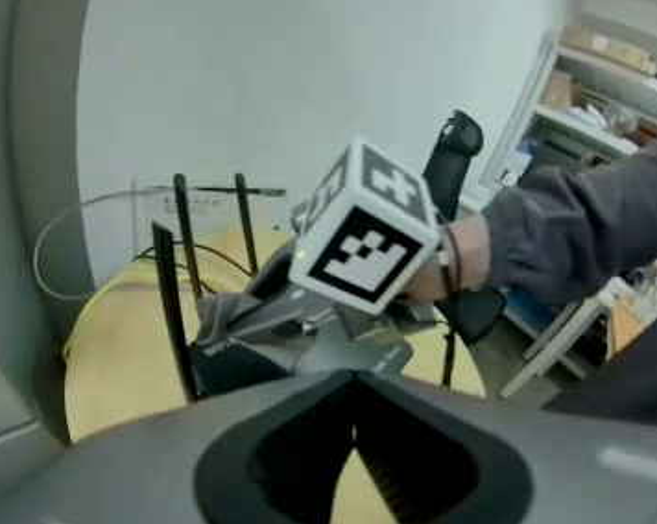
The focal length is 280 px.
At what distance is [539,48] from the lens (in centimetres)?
97.9

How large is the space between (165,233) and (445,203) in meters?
1.129

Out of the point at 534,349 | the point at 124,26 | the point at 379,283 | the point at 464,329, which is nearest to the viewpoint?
the point at 379,283

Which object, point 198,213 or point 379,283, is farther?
point 198,213

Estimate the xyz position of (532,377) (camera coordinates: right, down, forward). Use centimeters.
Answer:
(133.9, 79.3, 152.1)

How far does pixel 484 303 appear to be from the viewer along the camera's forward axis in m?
1.127

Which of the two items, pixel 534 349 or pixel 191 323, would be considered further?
pixel 534 349

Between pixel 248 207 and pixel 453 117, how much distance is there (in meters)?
0.890

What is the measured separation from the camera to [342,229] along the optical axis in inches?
5.74

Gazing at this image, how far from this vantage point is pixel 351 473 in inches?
10.15

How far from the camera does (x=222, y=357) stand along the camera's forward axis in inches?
11.13

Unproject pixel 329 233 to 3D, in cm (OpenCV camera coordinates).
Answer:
(0.0, -1.5, 14.7)

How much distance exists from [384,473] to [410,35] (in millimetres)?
783

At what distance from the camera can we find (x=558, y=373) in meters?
1.591

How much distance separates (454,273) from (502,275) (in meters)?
0.041

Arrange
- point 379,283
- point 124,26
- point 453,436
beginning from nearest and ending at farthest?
point 453,436 < point 379,283 < point 124,26

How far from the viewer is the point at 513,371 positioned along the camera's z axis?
5.127 ft

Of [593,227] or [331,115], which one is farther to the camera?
[331,115]

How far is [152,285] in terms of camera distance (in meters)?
0.381

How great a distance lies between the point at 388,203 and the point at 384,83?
0.599 meters

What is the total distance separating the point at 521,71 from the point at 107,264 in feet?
5.480

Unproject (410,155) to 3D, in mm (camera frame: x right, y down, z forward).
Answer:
(247, -321, 782)

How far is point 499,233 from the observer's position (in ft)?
0.595
